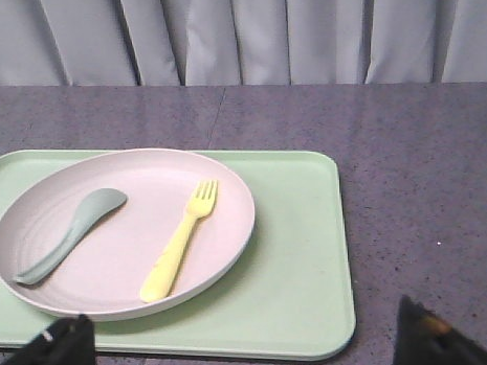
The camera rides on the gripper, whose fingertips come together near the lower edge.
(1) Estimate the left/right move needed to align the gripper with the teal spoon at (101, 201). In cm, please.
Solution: 12.8 centimeters left
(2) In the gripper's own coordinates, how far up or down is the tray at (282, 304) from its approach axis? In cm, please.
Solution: 13.6 centimeters down
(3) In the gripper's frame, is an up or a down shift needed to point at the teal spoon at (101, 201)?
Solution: Down
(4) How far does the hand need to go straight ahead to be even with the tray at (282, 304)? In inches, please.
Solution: 9.7 inches
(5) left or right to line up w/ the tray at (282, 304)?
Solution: Right
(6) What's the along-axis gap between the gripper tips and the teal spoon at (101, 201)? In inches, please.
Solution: 14.2 inches
